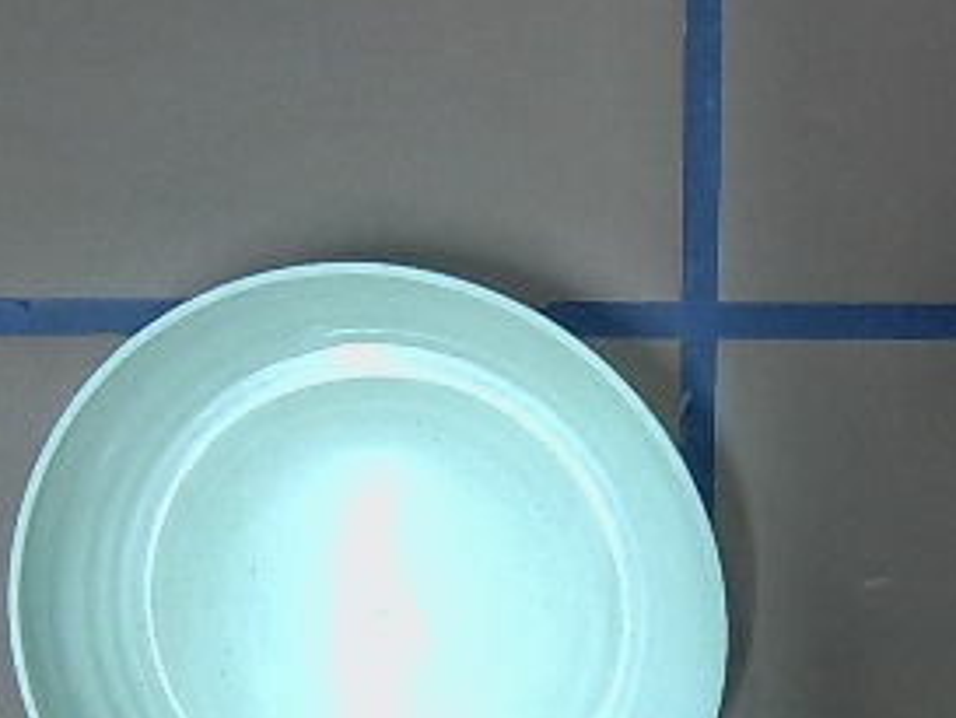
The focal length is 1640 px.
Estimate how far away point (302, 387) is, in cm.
44.8
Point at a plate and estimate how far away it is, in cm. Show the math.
Location: (372, 593)
Edge pixels: (12, 614), (723, 614)
Size in the image = 723 − 12 = 711 px
Actual size ≈ 19.5 cm
Distance = focal length × actual size / size in the image = 1640 × 19.5 / 711 = 45.0 cm
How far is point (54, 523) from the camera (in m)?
0.448
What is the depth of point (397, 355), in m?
0.442
